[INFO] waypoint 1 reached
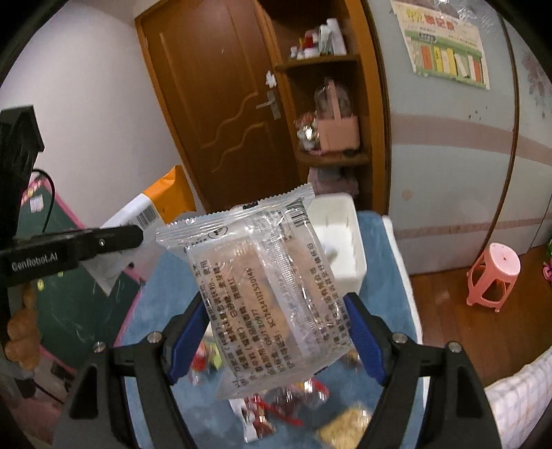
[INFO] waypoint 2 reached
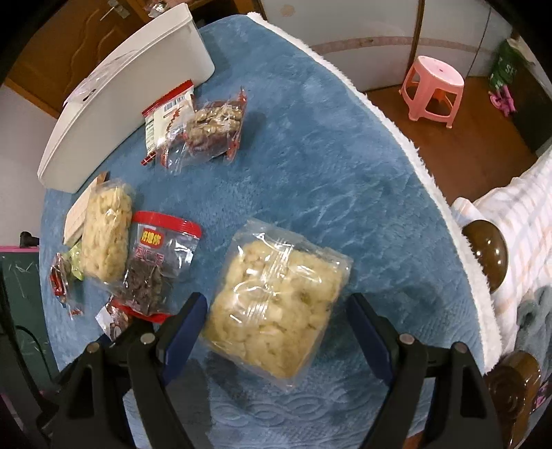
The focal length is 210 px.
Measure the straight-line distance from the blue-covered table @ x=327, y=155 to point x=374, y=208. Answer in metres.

about 0.047 m

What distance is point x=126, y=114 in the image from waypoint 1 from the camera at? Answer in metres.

about 0.876 m

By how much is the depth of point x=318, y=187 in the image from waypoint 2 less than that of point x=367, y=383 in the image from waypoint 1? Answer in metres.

0.116 m

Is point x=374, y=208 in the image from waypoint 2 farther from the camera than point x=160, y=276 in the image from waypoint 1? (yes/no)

no

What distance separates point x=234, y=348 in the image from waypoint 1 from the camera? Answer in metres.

about 0.092 m

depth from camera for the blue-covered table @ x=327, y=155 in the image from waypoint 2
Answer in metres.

about 0.133 m

